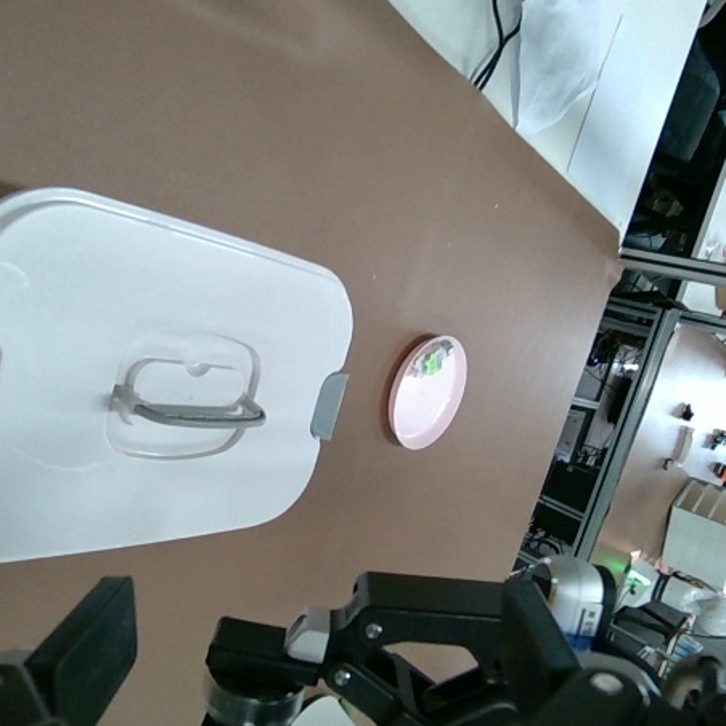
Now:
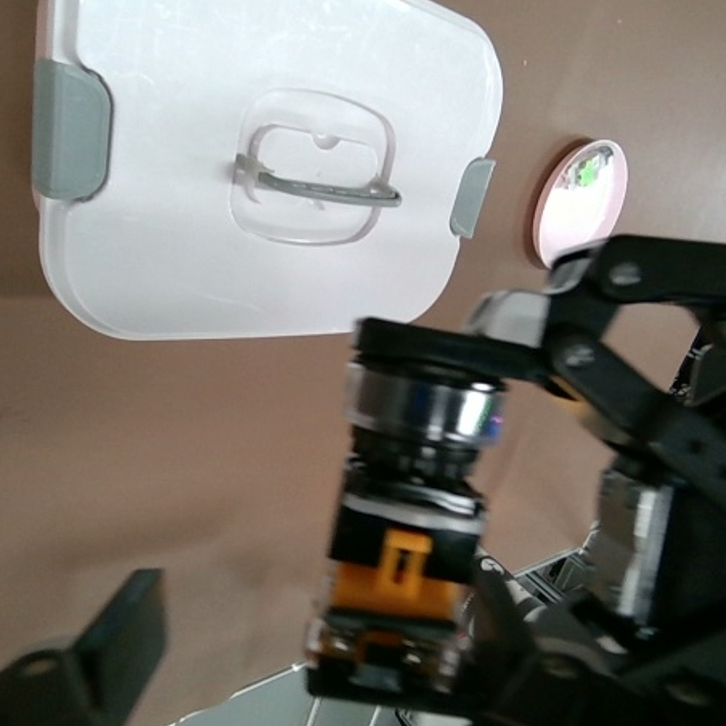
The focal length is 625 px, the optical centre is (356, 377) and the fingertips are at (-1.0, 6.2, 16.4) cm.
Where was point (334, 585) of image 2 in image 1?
out of view
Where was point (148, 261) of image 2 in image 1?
[20, 487]
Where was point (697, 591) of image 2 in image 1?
out of view
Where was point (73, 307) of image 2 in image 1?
out of view
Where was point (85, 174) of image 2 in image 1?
out of view
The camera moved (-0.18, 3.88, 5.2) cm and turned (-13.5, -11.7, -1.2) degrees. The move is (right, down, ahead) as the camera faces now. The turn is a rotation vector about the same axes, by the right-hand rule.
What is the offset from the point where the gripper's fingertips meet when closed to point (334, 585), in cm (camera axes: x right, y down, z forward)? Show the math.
Same point in image 1: out of view, so can't triangulate
Estimated depth ≈ 16.7 cm
Right of the camera = (x − centre x) × depth / focal length = (334 − 356) × 16.7 / 625 = -0.6 cm
Down from the camera = (y − centre y) × depth / focal length = (585 − 377) × 16.7 / 625 = 5.6 cm
Offset = (right, down, depth) − fingertips = (-0.6, 5.6, 16.7) − (-1.0, 6.2, 16.4) = (0.4, -0.6, 0.3) cm
Between the fingers? yes
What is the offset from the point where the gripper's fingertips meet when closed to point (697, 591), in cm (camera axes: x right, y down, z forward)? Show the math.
Same point in image 1: out of view, so can't triangulate
Estimated depth ≈ 16.6 cm
Right of the camera ≈ 9.2 cm
Down from the camera ≈ 5.8 cm
Offset = (right, down, depth) − fingertips = (9.2, 5.8, 16.6) − (-1.0, 6.2, 16.4) = (10.2, -0.4, 0.2) cm
Between the fingers? no
